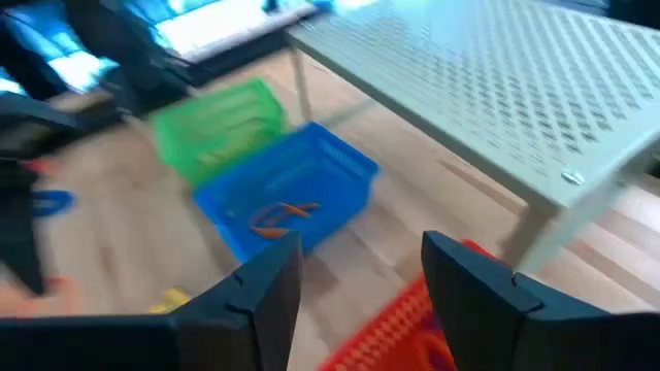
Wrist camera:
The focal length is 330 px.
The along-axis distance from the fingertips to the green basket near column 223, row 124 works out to 38.5 cm.
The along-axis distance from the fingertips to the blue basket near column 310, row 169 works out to 28.7 cm.
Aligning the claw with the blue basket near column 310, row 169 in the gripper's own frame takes 4.2 cm left and 6.8 cm down.
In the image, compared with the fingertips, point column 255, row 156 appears higher.
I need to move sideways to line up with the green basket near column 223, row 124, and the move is 17.5 cm left.
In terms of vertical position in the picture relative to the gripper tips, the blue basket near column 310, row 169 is further up.
